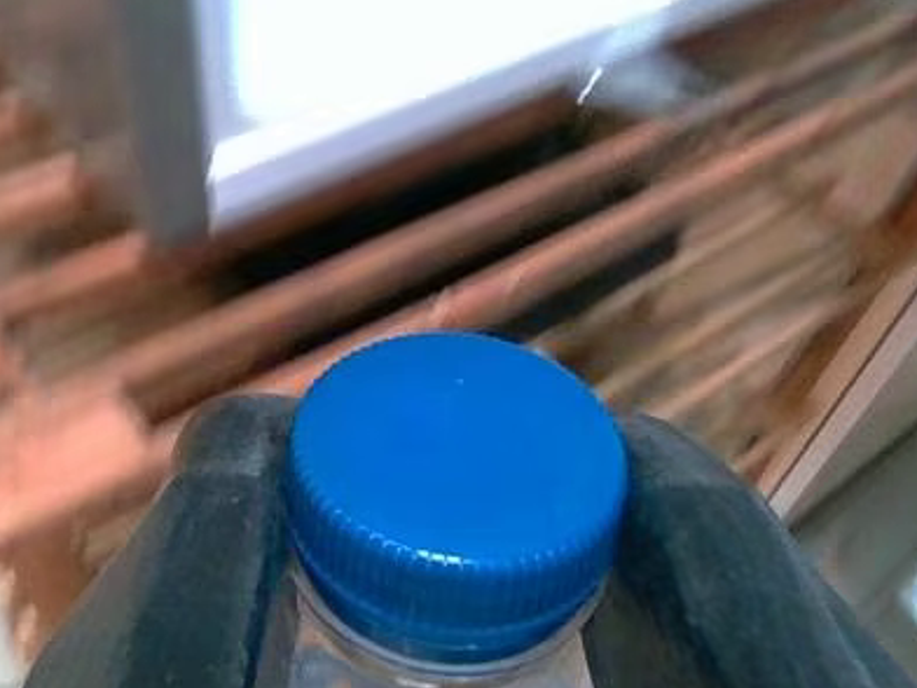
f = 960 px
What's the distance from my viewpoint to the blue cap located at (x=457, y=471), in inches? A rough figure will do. 3
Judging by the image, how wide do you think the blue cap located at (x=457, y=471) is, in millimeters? 27
